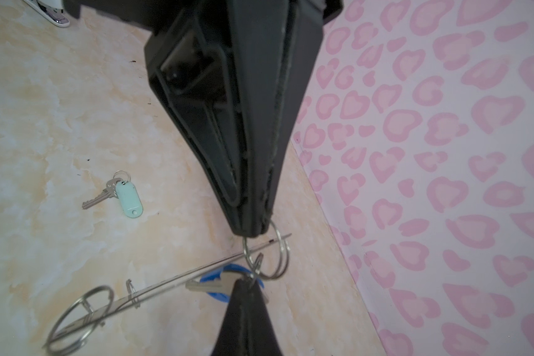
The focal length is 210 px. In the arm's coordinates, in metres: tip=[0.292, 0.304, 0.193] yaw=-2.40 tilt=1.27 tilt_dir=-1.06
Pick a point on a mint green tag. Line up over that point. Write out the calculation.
Mint green tag: pixel (128, 194)
Where the gripper would land: (135, 335)
Gap right in the picture ≈ -0.054 m
Gap up in the picture ≈ 0.132 m
Picture right, in the arm's axes = (cos(yaw), sin(yaw)) = (cos(-2.40), sin(-2.40)) = (-0.737, -0.675)
Picture up, in the arm's axes = (-sin(yaw), cos(yaw)) = (0.675, -0.737)
Move = gap right × picture right + gap up × picture up = -0.054 × (-0.737, -0.675) + 0.132 × (0.675, -0.737) = (0.129, -0.061) m
New position = tip + move = (0.292, 0.304) + (0.129, -0.061) = (0.421, 0.243) m
Distance to move = √(0.129² + (-0.061)²) = 0.143 m
Lined up already (within 0.02 m)? 0.143 ≥ 0.02, so no
